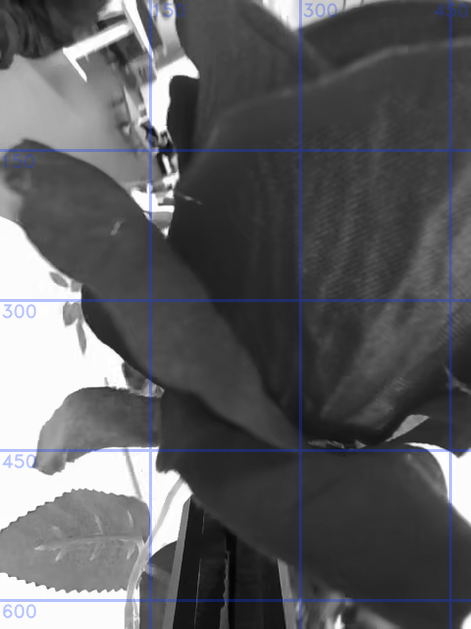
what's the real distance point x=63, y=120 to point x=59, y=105 0.17 m
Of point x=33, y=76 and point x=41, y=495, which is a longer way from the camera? Point x=33, y=76
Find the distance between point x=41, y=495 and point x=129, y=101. 5.83 m
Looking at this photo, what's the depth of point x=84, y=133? 3.51 m
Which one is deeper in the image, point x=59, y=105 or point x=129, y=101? Point x=129, y=101
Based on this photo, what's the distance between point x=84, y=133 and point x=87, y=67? 1.48 m
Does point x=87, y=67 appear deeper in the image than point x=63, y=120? Yes
